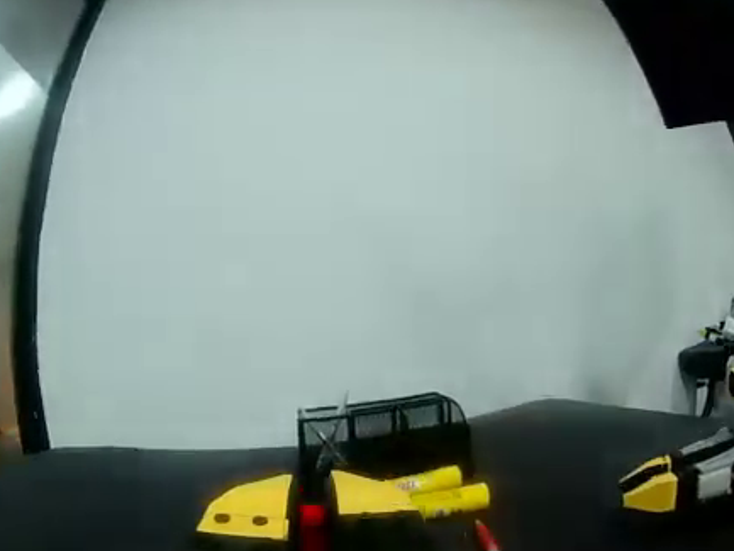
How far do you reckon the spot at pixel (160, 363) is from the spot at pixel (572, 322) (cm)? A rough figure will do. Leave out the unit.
98

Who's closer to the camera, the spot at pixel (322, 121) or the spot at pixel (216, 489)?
spot at pixel (216, 489)

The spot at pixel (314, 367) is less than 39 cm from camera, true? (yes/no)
No.

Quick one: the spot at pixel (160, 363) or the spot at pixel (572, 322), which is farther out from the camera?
spot at pixel (572, 322)

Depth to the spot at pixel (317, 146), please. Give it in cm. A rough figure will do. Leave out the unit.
79

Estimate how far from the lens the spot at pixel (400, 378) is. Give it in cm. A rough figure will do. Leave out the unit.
72

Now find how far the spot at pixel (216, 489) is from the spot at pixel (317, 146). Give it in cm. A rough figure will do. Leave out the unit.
72

